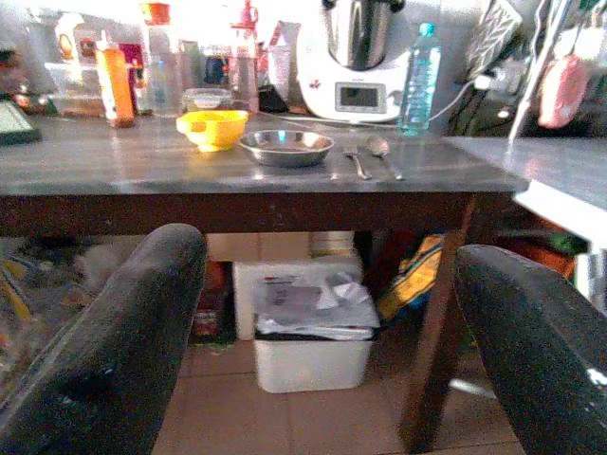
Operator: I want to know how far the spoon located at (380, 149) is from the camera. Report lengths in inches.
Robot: I'd say 26.9 inches.
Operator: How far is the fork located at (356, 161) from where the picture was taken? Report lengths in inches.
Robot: Roughly 25.0 inches from the viewpoint.
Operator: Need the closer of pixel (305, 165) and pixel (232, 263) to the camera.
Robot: That's pixel (305, 165).
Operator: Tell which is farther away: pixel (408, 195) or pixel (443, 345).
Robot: My answer is pixel (443, 345).
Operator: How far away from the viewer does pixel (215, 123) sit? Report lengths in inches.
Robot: Looks like 24.4 inches.
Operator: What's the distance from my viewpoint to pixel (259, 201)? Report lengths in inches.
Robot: Depth: 21.4 inches.
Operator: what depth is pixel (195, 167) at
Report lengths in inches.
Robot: Its depth is about 23.1 inches.
